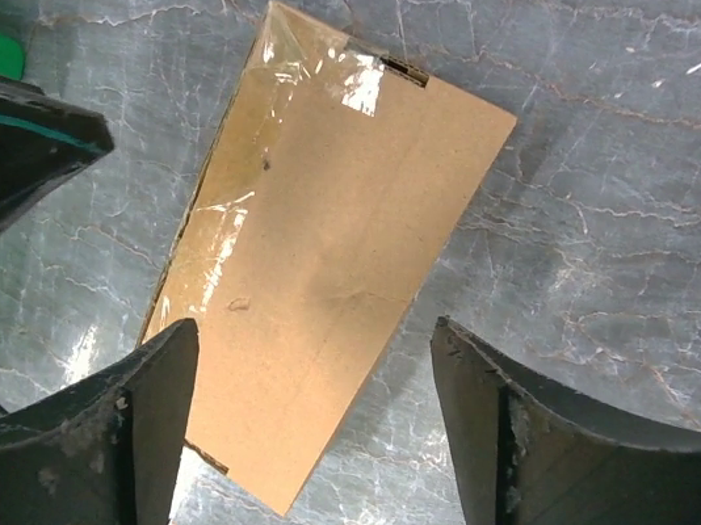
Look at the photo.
Q1. Estimate the camera's range to point (678, 16). Tell me briefly.
A1. Depth: 184 millimetres.

Q2. Estimate the camera's range to point (353, 25). Tell me briefly.
A2. Depth: 216 millimetres.

Q3. Estimate the camera's range to point (135, 453). Tell me briefly.
A3. Depth: 96 millimetres.

Q4. Estimate the camera's range to point (478, 323). Tell me briefly.
A4. Depth: 226 millimetres.

